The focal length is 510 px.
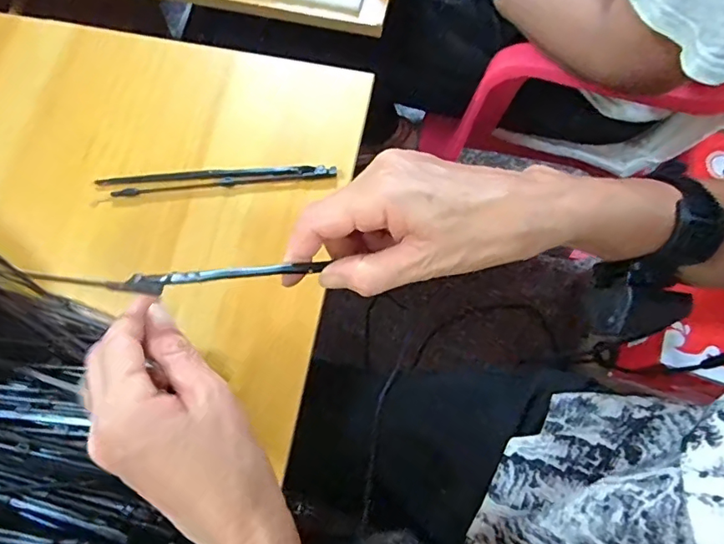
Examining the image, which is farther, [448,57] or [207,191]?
[448,57]

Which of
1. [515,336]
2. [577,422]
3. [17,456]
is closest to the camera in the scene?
[17,456]

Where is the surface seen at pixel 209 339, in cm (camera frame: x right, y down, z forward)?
(-11.0, 4.9, 36.6)

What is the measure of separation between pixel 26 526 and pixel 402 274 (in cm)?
26.6

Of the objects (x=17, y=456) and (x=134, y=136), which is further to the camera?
(x=134, y=136)

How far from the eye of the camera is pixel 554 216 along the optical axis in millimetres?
250

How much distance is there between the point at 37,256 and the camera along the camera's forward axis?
1.250 feet

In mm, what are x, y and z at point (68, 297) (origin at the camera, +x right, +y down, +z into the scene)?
(-216, 19, 372)

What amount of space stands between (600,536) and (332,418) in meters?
0.260

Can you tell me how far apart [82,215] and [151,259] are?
0.069 meters

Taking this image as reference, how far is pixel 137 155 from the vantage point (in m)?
0.416

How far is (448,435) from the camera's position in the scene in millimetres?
492

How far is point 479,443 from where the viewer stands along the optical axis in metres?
0.490

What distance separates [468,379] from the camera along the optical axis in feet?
1.652

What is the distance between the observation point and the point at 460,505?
18.37 inches

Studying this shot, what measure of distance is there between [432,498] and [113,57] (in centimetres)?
48.3

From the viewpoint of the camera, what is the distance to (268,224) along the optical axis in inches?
15.65

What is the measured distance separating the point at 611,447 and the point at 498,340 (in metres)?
0.164

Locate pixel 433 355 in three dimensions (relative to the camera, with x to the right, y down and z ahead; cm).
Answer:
(7.1, 8.3, 50.7)

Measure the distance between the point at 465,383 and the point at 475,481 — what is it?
9.1 cm

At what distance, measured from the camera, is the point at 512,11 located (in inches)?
18.49

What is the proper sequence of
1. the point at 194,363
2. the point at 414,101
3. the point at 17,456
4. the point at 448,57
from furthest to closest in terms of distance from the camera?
1. the point at 414,101
2. the point at 448,57
3. the point at 17,456
4. the point at 194,363

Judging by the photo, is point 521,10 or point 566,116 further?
point 566,116
